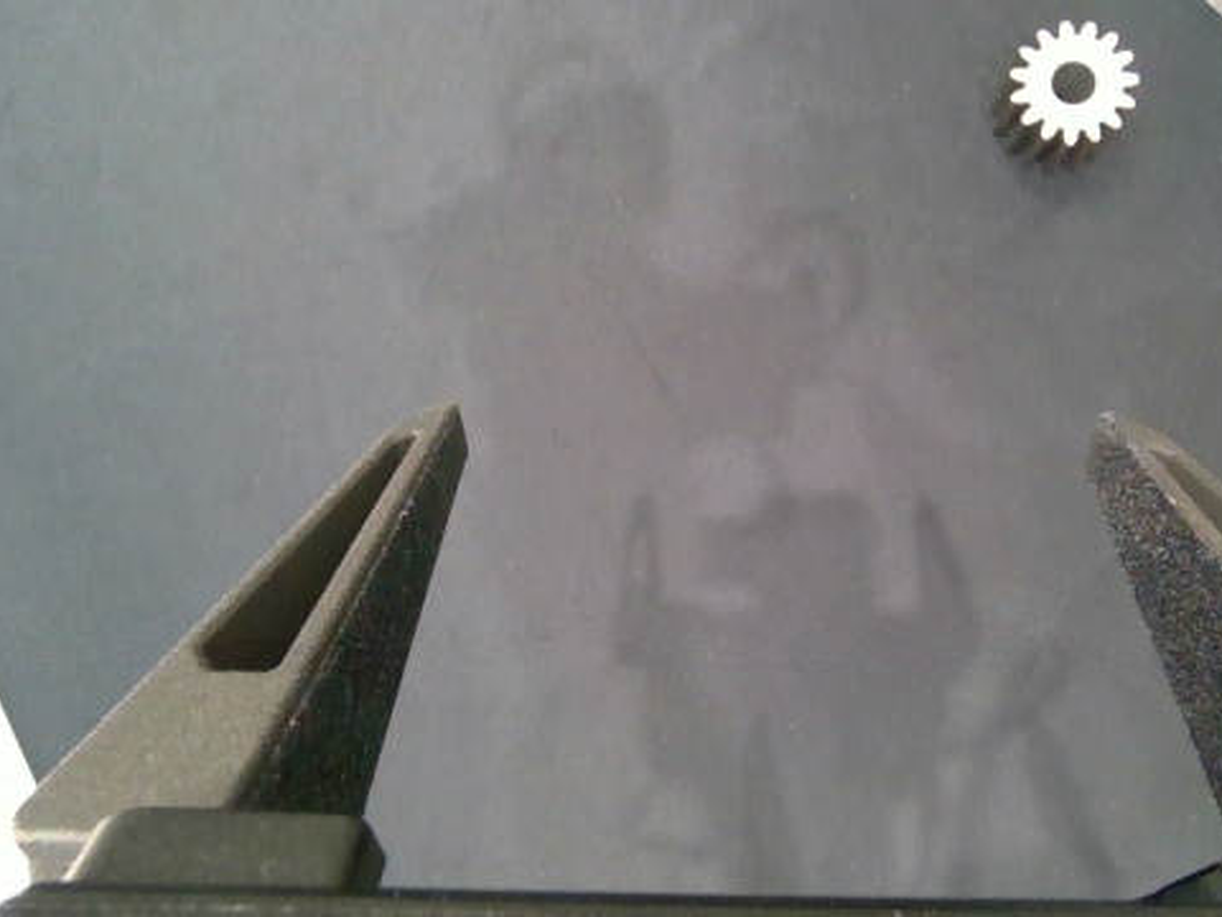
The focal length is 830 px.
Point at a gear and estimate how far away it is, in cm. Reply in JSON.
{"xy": [1067, 98], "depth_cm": 29.3}
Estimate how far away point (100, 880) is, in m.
0.058
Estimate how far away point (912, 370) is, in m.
0.308
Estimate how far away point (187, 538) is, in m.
0.328
